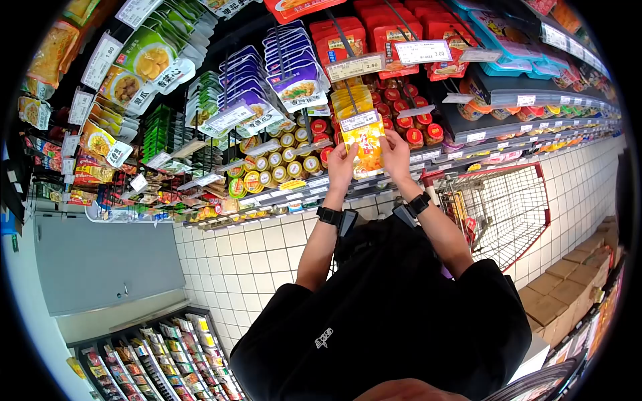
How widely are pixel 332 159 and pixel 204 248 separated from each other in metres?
2.047

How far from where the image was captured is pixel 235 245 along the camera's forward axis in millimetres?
1910

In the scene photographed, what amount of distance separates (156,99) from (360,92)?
692 mm

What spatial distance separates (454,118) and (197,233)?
2.435 metres

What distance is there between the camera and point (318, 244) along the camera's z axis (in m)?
0.487

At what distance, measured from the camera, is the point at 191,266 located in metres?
2.037

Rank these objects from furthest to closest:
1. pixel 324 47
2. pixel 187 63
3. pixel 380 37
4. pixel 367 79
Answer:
pixel 367 79 > pixel 324 47 > pixel 380 37 > pixel 187 63

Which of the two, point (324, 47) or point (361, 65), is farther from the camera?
point (324, 47)

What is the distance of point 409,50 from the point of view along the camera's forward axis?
24.7 cm

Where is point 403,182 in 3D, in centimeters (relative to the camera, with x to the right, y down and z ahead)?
(20.5, -4.2, 46.0)

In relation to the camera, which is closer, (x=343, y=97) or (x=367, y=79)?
(x=343, y=97)

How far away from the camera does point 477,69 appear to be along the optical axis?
1.056ft

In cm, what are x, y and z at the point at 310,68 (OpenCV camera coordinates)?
(-1.4, -26.3, 35.6)

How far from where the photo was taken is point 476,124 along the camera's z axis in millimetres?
578

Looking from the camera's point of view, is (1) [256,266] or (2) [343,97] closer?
(2) [343,97]

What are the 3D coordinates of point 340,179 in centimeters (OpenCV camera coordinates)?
(5.7, -4.8, 50.2)

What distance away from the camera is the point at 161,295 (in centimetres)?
169.3

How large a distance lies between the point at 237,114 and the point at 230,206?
118.4 cm

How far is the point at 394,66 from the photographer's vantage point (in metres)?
0.400

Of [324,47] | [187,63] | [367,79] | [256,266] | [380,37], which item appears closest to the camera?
[187,63]

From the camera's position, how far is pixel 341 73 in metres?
0.301

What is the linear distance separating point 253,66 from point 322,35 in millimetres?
178

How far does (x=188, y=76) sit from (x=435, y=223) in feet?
1.908
